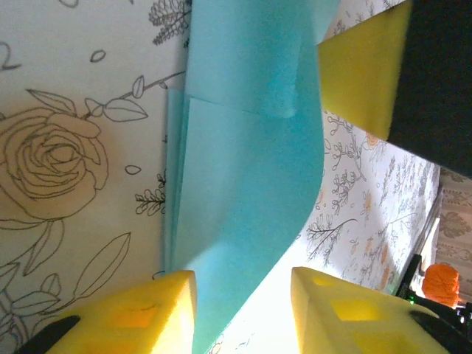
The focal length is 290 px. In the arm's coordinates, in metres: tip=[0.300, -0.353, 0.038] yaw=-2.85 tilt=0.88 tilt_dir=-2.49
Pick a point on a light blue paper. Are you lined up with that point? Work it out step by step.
Light blue paper: pixel (246, 172)
Where the gripper would land if it went straight down: (229, 276)
Gap right in the picture ≈ 0.009 m
Gap up in the picture ≈ 0.034 m
Picture right, in the arm's axes = (cos(yaw), sin(yaw)) = (cos(-2.85), sin(-2.85)) = (-0.958, -0.287)
Picture up, in the arm's axes = (-sin(yaw), cos(yaw)) = (0.287, -0.958)
Move = gap right × picture right + gap up × picture up = 0.009 × (-0.958, -0.287) + 0.034 × (0.287, -0.958) = (0.001, -0.035) m
Target = tip + move = (0.300, -0.353) + (0.001, -0.035) = (0.301, -0.388) m
Length of the move = √(0.001² + (-0.035)²) = 0.035 m
Lined up (within 0.02 m)? 0.035 ≥ 0.02, so no
